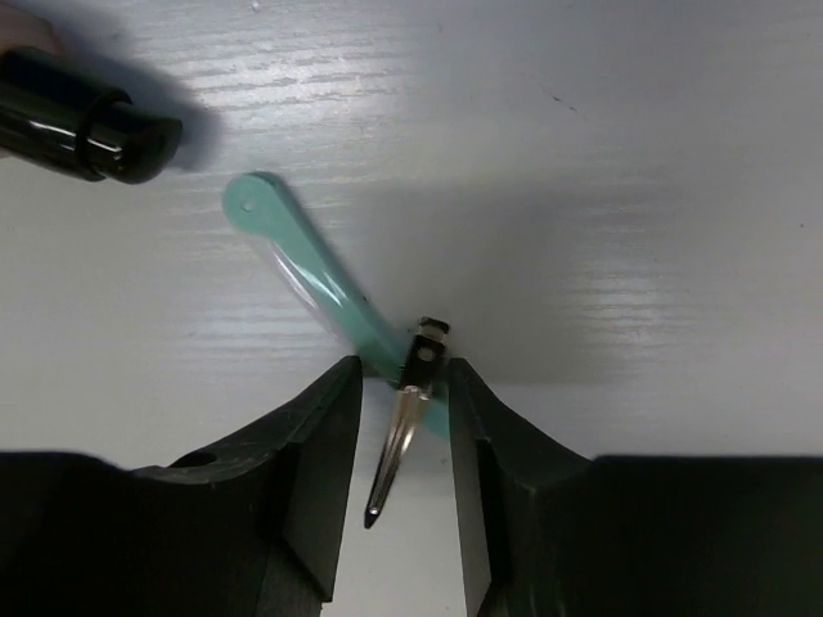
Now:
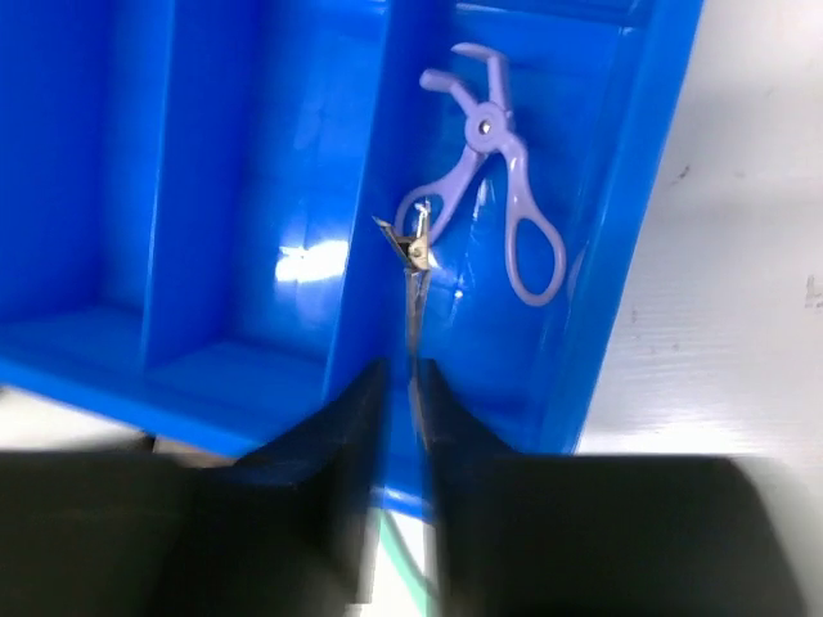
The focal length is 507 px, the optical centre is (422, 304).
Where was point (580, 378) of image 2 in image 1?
out of view
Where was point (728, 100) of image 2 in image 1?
out of view
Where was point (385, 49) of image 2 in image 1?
out of view
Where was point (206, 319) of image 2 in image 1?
out of view
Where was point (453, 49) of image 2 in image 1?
out of view
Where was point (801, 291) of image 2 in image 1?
out of view
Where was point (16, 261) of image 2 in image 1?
out of view
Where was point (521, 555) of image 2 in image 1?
on the gripper
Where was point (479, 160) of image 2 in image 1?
out of view
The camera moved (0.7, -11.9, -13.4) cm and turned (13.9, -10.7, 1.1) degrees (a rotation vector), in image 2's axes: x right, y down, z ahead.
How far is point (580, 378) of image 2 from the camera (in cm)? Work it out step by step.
In image 1: out of view, so can't triangulate
Estimated depth ≈ 15.5 cm
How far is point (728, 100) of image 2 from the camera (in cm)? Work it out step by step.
In image 1: out of view, so can't triangulate
Estimated depth ≈ 20.2 cm
